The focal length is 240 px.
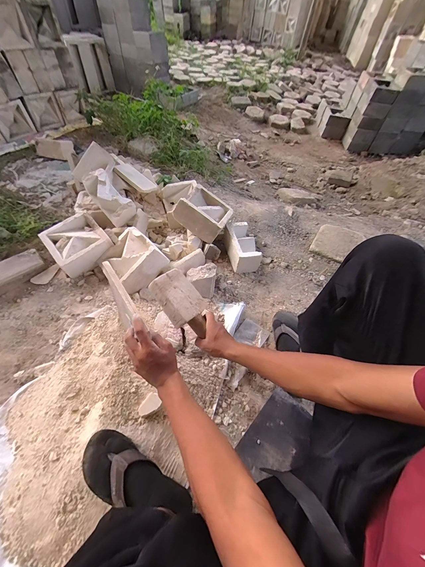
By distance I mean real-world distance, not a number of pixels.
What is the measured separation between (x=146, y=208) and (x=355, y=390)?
1083mm

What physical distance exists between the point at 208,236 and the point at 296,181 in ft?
4.294

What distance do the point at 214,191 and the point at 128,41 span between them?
1.762 metres

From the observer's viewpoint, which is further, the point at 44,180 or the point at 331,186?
the point at 331,186

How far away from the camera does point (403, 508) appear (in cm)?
24.5

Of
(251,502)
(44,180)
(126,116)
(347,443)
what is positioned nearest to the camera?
(251,502)

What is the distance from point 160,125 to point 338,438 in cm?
181.4

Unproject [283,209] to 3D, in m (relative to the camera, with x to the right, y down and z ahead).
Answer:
(0.384, -0.403, 1.276)

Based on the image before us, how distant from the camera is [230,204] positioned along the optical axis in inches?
49.98

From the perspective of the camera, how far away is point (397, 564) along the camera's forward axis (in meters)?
0.207

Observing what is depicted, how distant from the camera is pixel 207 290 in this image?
889 millimetres

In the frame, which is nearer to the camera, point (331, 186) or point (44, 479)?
point (44, 479)

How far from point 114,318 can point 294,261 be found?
0.745m

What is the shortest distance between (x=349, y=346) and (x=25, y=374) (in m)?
0.868

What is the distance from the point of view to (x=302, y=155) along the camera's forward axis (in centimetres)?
227.6

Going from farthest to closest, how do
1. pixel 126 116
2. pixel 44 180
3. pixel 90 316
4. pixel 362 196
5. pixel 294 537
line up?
1. pixel 362 196
2. pixel 126 116
3. pixel 44 180
4. pixel 90 316
5. pixel 294 537

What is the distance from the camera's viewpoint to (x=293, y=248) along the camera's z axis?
1079mm

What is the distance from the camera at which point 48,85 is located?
1522 mm

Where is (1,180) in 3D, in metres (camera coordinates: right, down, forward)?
(-1.120, -0.548, 1.268)

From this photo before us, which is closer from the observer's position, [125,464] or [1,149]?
[125,464]

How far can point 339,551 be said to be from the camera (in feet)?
0.867

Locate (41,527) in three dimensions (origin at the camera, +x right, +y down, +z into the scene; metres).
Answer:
(-0.359, 0.513, 0.501)

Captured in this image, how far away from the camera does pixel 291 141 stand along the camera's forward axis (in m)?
2.383
